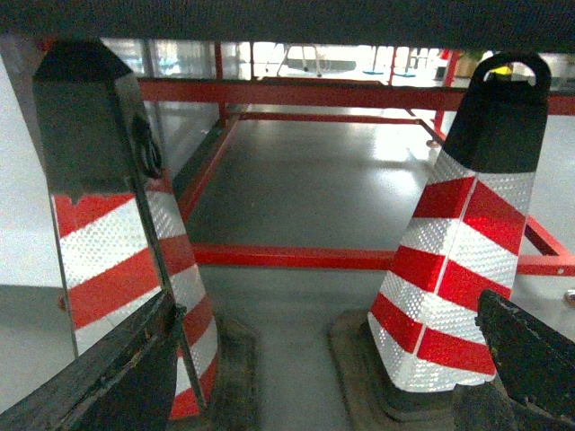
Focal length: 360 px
[request] Tell me the distance from the viewpoint to pixel (143, 30).
(A) 13.8cm
(B) 9.5cm
[reply] A
[request] Which would the camera see as farther away: pixel (96, 362) or pixel (395, 315)?
(A) pixel (96, 362)
(B) pixel (395, 315)
[reply] B
[request] Is it more than 76cm from the camera to pixel (49, 123)?
(A) No
(B) Yes
[reply] A
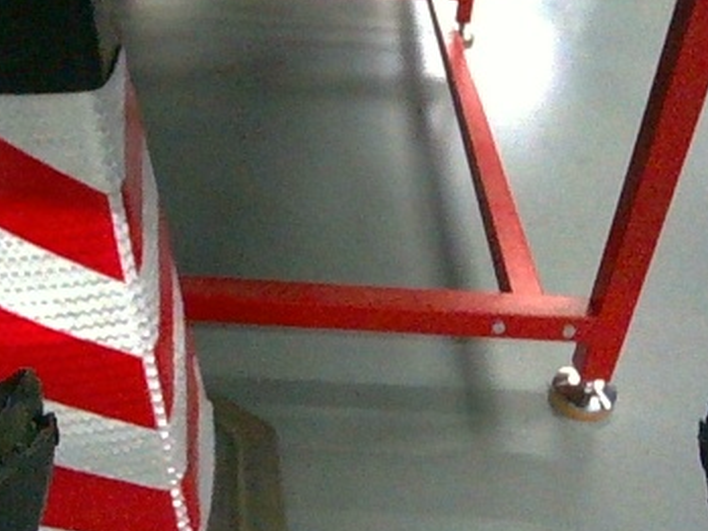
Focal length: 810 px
[request] Tell me the distance from the viewpoint to pixel (19, 76).
(A) 48.2cm
(B) 26.6cm
[reply] A
[request] Which would the camera see as farther away: pixel (234, 428) or pixel (418, 185)?
(A) pixel (418, 185)
(B) pixel (234, 428)
[reply] A
[request] Is it more than 50cm from the camera to pixel (609, 244)?
(A) Yes
(B) No
[reply] A
